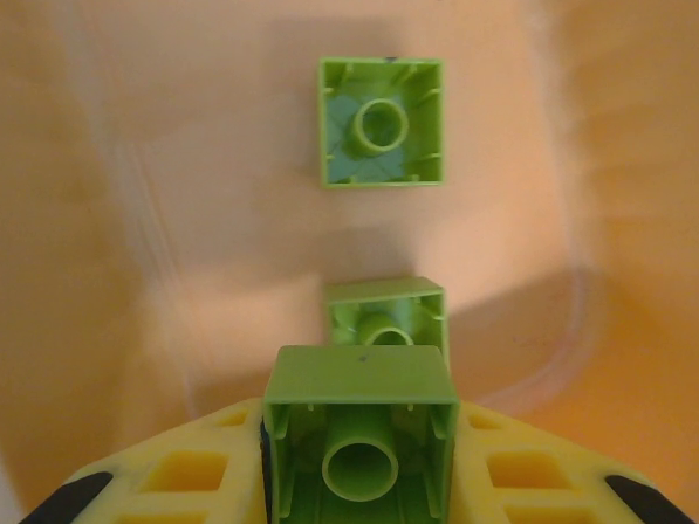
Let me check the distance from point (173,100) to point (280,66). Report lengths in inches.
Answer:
1.2 inches
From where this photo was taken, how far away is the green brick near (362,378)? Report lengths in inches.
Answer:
3.1 inches
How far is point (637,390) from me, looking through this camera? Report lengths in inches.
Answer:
5.0 inches
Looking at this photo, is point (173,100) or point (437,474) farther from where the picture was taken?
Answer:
point (173,100)
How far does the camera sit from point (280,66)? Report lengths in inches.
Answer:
5.1 inches
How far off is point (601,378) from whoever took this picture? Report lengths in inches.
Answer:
5.5 inches
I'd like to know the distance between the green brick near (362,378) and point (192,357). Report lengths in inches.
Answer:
2.8 inches
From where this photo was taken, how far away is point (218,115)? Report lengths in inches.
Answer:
5.0 inches
